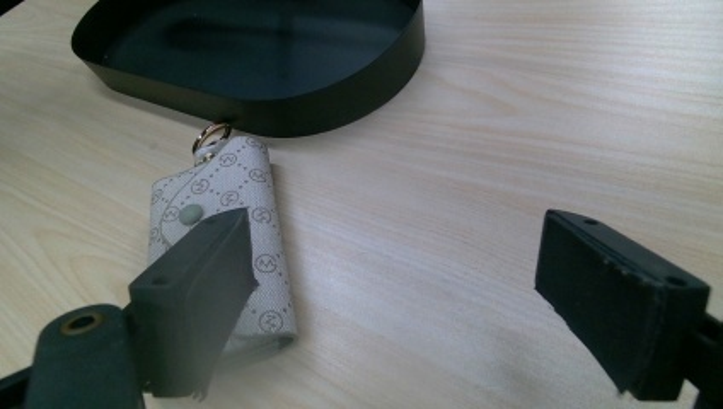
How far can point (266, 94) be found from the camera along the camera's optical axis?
243 mm

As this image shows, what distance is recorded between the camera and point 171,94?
23.7cm

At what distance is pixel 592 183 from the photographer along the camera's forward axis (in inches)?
6.34

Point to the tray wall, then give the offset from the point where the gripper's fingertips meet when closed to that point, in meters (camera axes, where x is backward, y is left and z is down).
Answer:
(324, 94), offset (-0.080, 0.028, -0.064)

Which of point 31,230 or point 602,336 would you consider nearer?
point 602,336

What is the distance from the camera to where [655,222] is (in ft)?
0.479

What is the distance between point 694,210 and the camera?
0.477 ft

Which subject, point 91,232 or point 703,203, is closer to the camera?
point 703,203

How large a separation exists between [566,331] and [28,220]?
29.9 cm

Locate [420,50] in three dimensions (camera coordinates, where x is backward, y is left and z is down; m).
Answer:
(-0.223, -0.036, -0.093)

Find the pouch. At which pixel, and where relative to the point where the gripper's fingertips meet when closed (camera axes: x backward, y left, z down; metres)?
(239, 178), offset (-0.062, 0.066, -0.019)

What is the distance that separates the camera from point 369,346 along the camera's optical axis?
144mm

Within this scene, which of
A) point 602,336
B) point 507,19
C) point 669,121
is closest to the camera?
point 602,336

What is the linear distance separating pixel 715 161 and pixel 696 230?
37 mm

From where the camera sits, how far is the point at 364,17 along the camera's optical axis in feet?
0.867

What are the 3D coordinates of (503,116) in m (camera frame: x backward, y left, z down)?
(-0.192, -0.074, -0.045)

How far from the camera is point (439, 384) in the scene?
0.132 metres

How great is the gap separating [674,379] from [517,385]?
2.74 inches

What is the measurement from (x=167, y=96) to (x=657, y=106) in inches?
10.91
